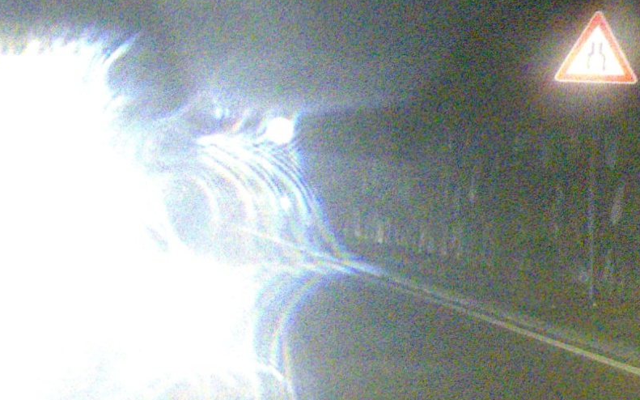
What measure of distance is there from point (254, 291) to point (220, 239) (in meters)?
1.51

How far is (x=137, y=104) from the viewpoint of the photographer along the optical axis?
67.1 m

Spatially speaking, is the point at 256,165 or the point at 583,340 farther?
the point at 256,165

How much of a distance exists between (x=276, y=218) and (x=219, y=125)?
2.62 m

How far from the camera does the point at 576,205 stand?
94.0 feet

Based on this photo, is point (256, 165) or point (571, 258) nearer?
point (571, 258)

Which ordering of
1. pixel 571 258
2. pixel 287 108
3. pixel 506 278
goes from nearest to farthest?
pixel 571 258, pixel 506 278, pixel 287 108

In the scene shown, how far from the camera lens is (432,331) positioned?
28.6 meters

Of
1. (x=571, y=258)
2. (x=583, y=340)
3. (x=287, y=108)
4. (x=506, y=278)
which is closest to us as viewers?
(x=583, y=340)

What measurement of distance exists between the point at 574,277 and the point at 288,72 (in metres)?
38.9

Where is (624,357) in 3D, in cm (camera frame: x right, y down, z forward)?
(253, 130, 2320)

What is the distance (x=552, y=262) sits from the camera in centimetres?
3413

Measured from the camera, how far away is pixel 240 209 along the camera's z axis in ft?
221

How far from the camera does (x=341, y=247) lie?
221 ft

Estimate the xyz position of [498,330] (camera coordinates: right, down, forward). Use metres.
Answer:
(1.84, 1.34, 28.71)

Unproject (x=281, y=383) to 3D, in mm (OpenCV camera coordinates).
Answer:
(-284, 1319, 20096)

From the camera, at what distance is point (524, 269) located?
35395 millimetres

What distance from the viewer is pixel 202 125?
6715 centimetres

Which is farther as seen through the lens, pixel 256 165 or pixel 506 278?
pixel 256 165

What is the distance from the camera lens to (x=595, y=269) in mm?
28658

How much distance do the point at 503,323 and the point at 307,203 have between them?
34.6 meters

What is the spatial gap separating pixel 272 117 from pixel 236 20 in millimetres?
2468

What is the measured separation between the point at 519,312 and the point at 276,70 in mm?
38813
